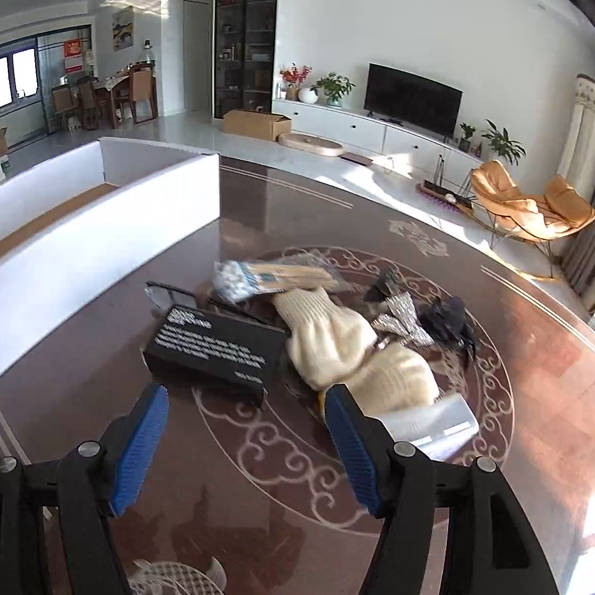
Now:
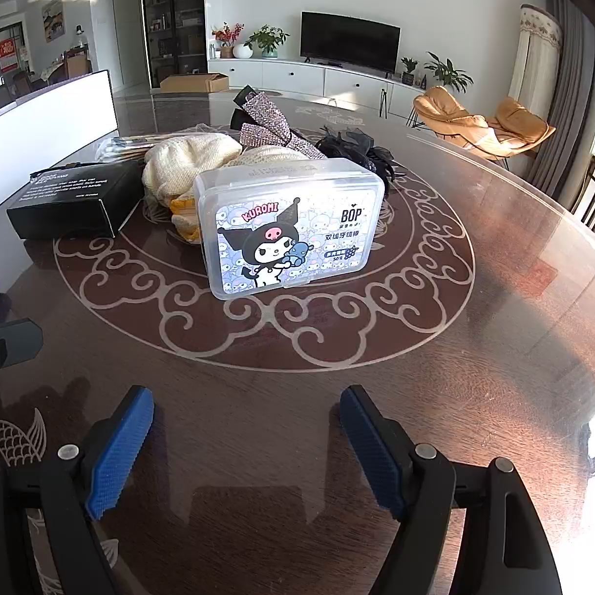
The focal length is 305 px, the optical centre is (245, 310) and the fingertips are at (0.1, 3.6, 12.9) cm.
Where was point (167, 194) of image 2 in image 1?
[318, 384]
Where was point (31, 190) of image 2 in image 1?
[166, 330]
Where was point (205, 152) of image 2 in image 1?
[350, 342]
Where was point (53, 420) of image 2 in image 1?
[232, 567]
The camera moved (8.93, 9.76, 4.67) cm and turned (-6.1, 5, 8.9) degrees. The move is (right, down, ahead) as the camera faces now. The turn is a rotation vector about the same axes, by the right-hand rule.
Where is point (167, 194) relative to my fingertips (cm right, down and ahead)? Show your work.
Match in image 1: (318, 384)
Lens distortion: too large to triangulate
Depth by eye ≈ 18.1 cm
Right of the camera ≈ -5.0 cm
Down from the camera ≈ -7.4 cm
From the fingertips = (right, down, depth) - fingertips = (-5.0, -7.4, 18.1) - (0.1, 3.6, 12.9) = (-5.1, -11.0, 5.2) cm
Would the fingertips close on that exact spot? no
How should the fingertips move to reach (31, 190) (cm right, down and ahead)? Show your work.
Match in image 1: (166, 330)
Lens distortion: too large to triangulate
Depth by eye ≈ 18.3 cm
Right of the camera ≈ -17.1 cm
Down from the camera ≈ -9.5 cm
From the fingertips = (right, down, depth) - fingertips = (-17.1, -9.5, 18.3) - (0.1, 3.6, 12.9) = (-17.2, -13.1, 5.4) cm
Would the fingertips close on that exact spot? no
